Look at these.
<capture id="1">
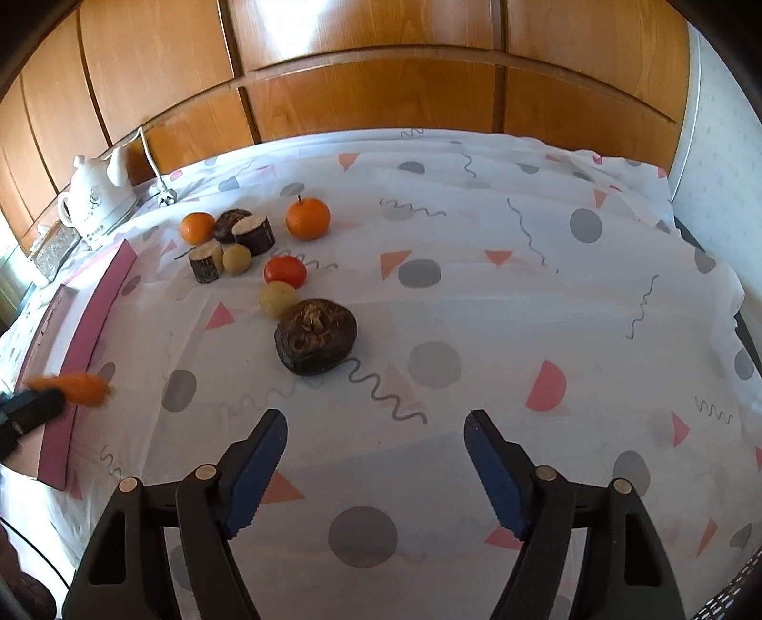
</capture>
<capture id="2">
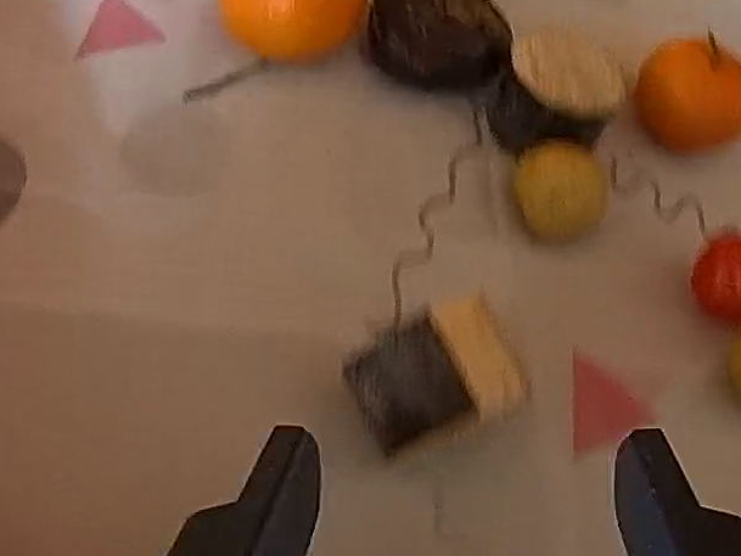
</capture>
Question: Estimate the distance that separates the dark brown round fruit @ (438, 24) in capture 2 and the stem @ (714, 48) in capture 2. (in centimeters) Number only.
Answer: 9.0

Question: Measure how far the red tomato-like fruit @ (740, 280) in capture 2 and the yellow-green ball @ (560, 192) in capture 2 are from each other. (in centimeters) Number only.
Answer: 5.5

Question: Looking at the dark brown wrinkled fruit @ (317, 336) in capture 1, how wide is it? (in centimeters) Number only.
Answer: 4.8

